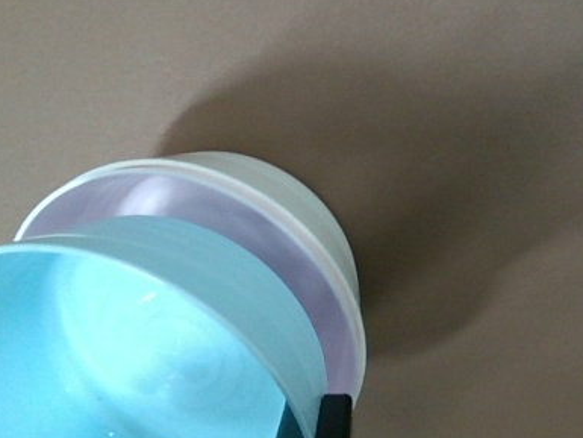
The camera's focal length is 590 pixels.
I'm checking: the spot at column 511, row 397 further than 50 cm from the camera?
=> No.
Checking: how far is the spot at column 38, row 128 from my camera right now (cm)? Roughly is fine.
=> It's 23 cm away.
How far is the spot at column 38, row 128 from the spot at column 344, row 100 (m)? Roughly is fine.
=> My estimate is 0.12 m.
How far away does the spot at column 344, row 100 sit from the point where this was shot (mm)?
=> I'd estimate 196 mm.
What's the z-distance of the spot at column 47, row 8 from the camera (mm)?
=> Roughly 213 mm from the viewpoint.
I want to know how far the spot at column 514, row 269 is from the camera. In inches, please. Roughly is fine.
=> Approximately 8 in.
